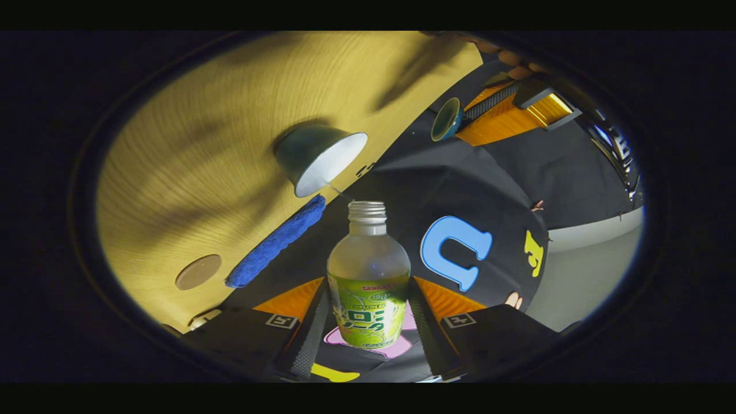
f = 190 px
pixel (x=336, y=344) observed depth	16.0in.
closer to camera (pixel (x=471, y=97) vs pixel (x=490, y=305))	Pixel (x=471, y=97).
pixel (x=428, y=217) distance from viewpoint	23.6in.
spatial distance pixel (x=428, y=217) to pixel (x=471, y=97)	21.5in.
